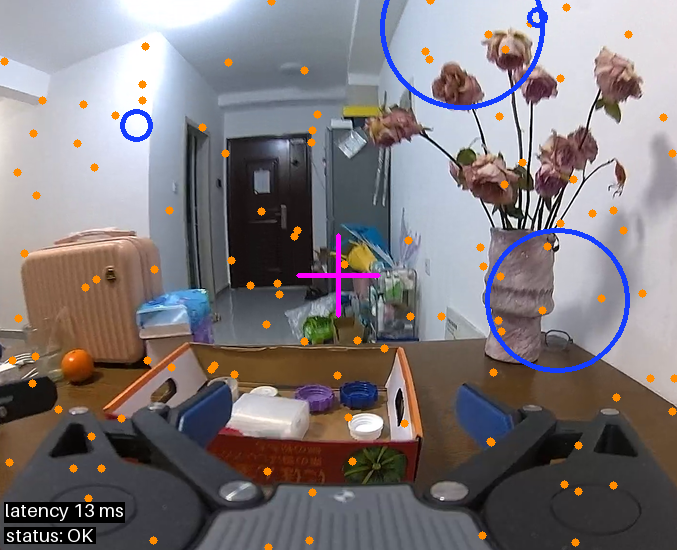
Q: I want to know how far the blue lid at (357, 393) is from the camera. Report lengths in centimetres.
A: Its depth is about 47 centimeters.
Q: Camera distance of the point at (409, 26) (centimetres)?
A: The point at (409, 26) sits about 200 centimeters away.
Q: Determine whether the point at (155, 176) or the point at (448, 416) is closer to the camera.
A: Going with the point at (448, 416).
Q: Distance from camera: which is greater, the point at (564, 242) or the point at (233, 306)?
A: the point at (233, 306)
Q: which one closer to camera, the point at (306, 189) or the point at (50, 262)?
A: The point at (50, 262) sits closer.
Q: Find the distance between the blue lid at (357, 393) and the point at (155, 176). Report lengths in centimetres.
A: Looks like 290 centimeters.
